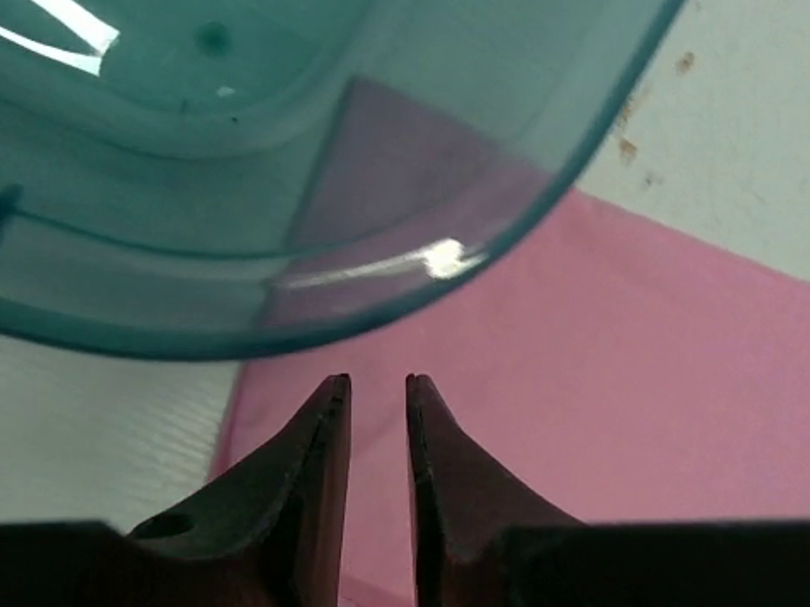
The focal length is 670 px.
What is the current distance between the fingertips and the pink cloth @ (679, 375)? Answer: 15.3cm, roughly.
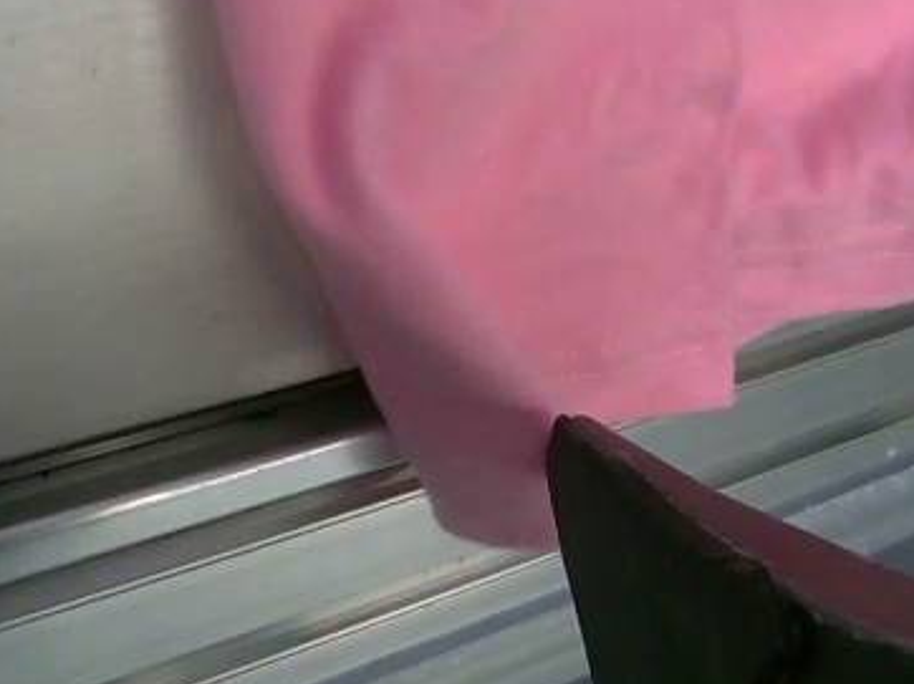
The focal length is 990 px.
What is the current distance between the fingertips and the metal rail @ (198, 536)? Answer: 4.6cm, roughly.
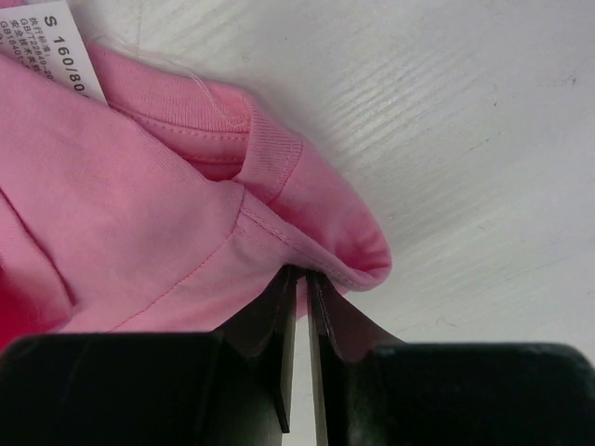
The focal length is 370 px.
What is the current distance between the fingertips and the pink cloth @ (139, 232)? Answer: 6.3cm, roughly.
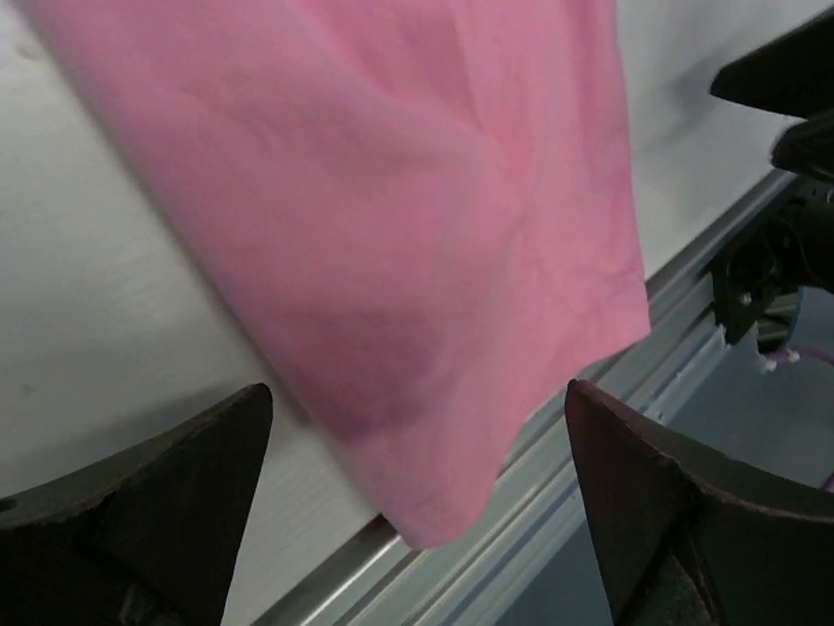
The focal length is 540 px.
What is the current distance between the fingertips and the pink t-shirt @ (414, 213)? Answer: 6.1cm, roughly.
